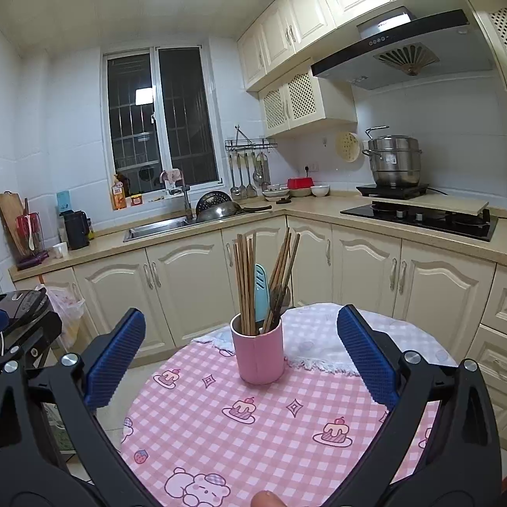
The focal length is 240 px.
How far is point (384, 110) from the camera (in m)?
1.150
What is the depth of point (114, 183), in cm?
157.0
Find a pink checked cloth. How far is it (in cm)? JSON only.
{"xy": [259, 429], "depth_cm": 26.4}
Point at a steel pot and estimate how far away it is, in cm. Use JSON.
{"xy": [392, 162], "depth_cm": 91.4}
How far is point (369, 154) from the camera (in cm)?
101.1
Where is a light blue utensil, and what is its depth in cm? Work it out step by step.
Pixel: (260, 291)
Endpoints: (260, 264), (262, 321)
Apparent size = sqrt((262 - 260)**2 + (321 - 264)**2) = 57 px
Actual size ~ 9.6 cm
Depth = focal length * actual size / apparent size = 240 * 9.6 / 57 = 40.4 cm
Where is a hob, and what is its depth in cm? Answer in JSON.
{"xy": [419, 217], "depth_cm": 76.0}
